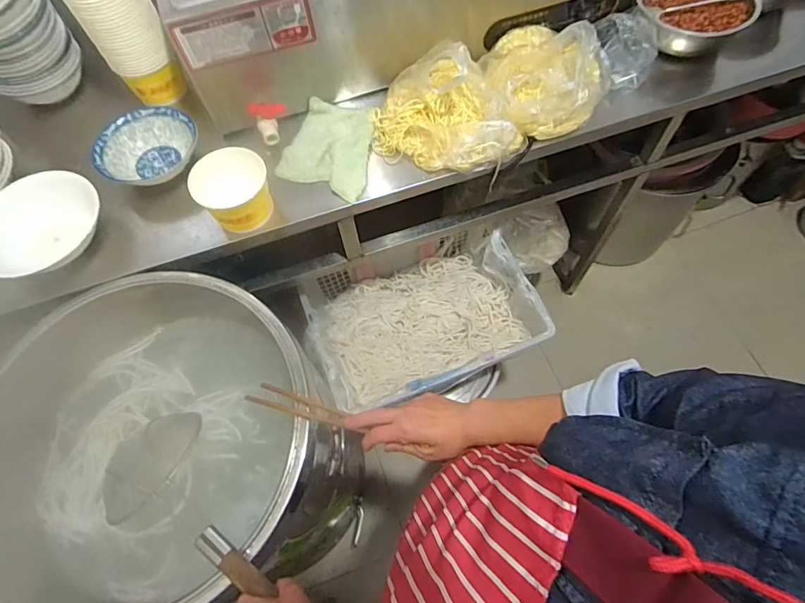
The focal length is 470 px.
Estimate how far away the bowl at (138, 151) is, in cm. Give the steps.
Edges: (92, 145), (196, 145)
Actual span ≈ 18.7 cm
Span in the image = 196 − 92 = 104 px
Distance from the camera = focal length × actual span ÷ span in the image = 470 × 18.7 ÷ 104 = 84.5 cm
